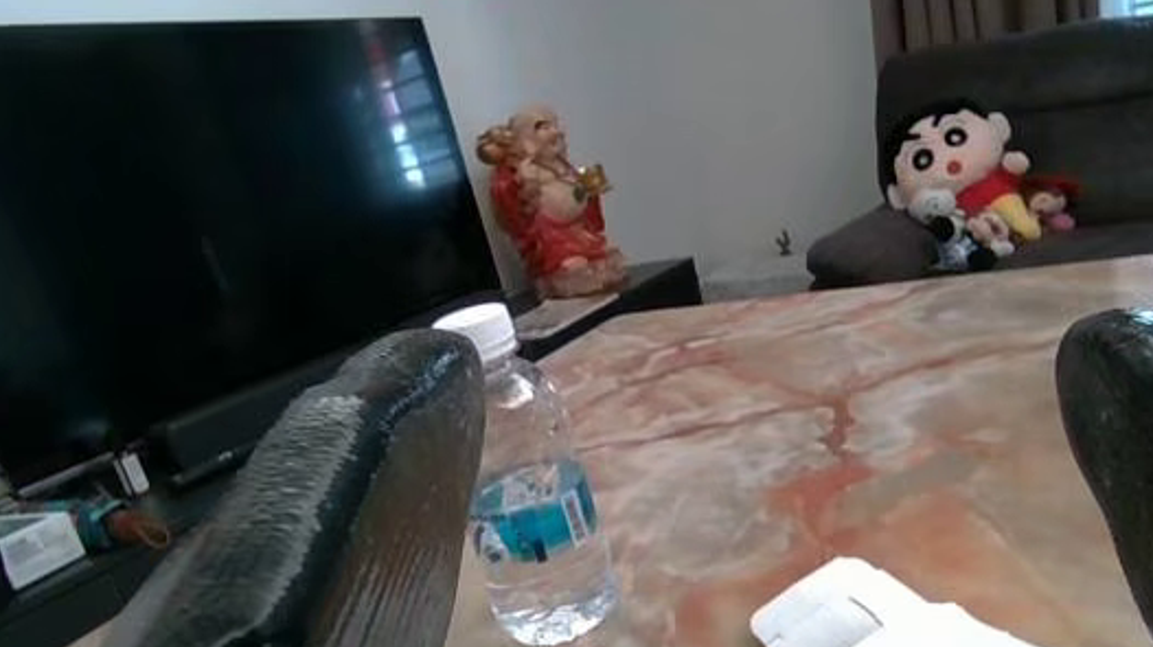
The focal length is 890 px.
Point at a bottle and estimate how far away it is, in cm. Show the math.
Position in the image: (540, 545)
Opposite edges: (481, 306), (565, 640)
Apparent span = √((565 − 481)² + (640 − 306)²) = 344 px
Actual span ≈ 13.4 cm
Distance from the camera = focal length × actual span / apparent span = 890 × 13.4 / 344 = 34.7 cm
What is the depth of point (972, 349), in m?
0.572
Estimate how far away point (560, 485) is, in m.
0.334
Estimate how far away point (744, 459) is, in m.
0.487
